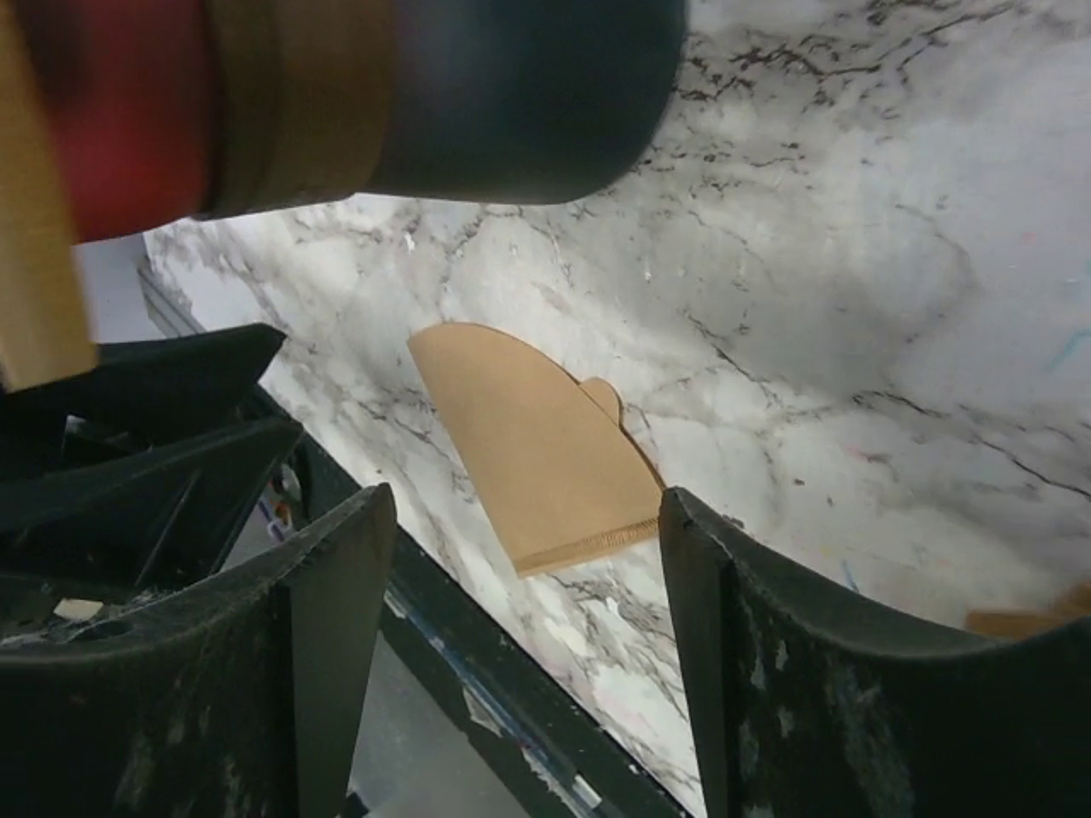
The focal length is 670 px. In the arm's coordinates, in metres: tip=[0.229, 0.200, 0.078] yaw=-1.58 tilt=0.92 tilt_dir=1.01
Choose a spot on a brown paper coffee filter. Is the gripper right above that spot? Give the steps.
Brown paper coffee filter: at (566, 486)
Going straight down, the gripper lands at: (707, 413)
Offset right in the image ~ -0.059 m
Offset up in the image ~ -0.050 m
Image right, in the arm's axes = (cos(yaw), sin(yaw)) = (cos(-1.58), sin(-1.58)) = (-0.009, -1.000)
Image up, in the arm's axes = (-sin(yaw), cos(yaw)) = (1.000, -0.009)
Move = offset right * image right + offset up * image up = -0.059 * (-0.009, -1.000) + (-0.050) * (1.000, -0.009) = (-0.049, 0.059) m
Goal = tip + move = (0.229, 0.200) + (-0.049, 0.059) = (0.180, 0.259) m
Distance to move = sqrt((-0.049)**2 + 0.059**2) = 0.077 m
Lined up (within 0.02 m)? 0.077 >= 0.02, so no
